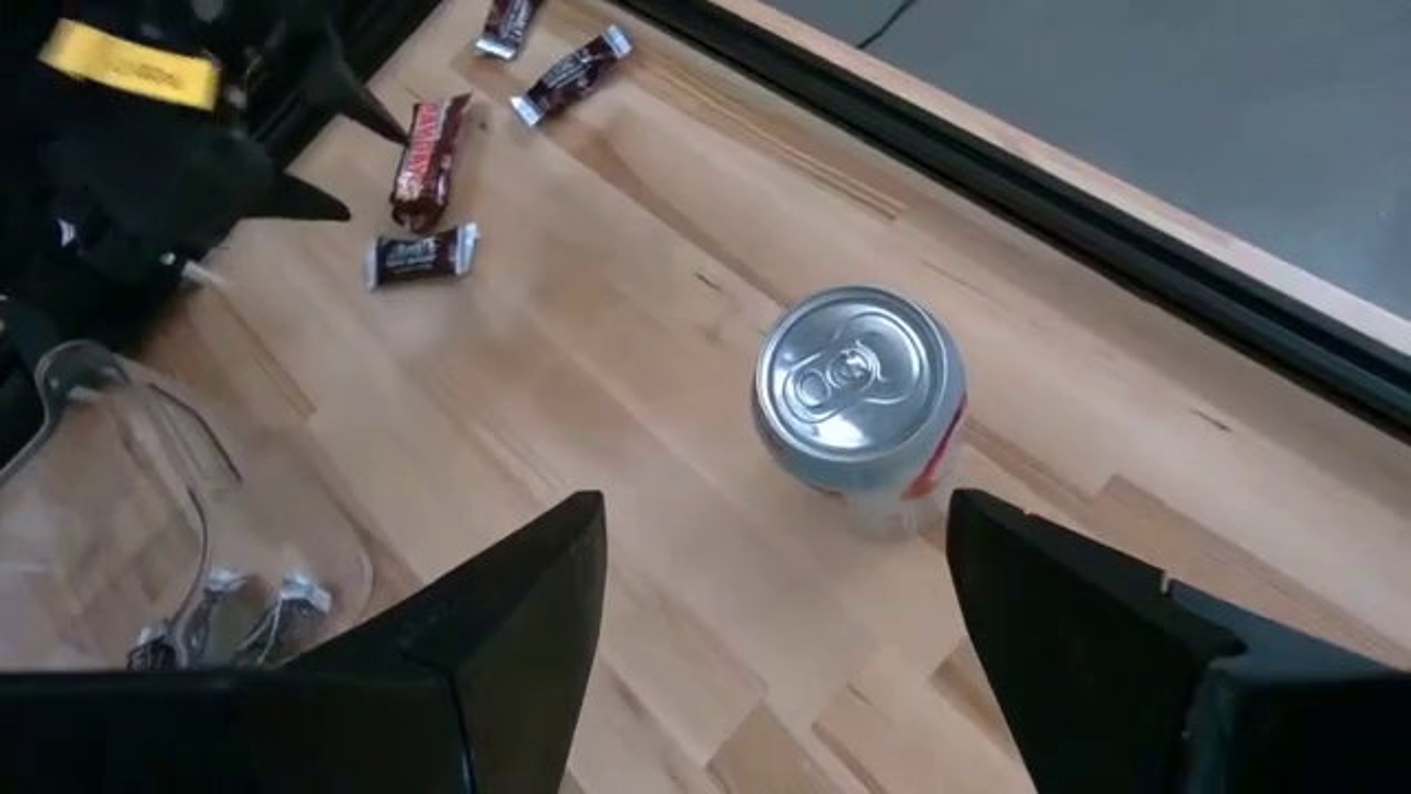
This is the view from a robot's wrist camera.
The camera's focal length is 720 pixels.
What does the silver drink can at (858, 409) measure across (cm)? -> 6.0 cm
